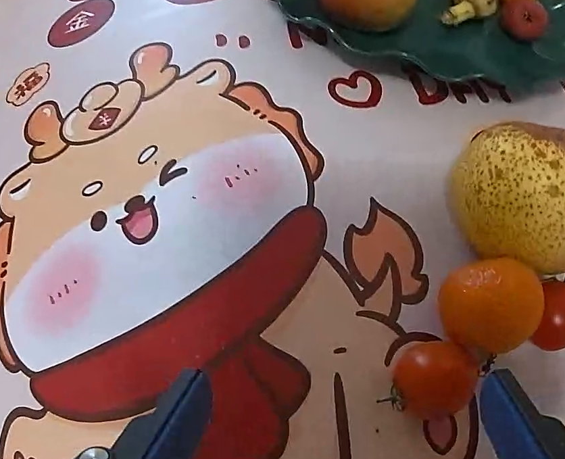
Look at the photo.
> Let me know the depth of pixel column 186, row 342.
15.3 cm.
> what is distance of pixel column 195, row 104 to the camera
20.9 cm.
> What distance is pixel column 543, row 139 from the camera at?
12.7 cm.
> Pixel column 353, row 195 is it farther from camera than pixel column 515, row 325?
Yes.
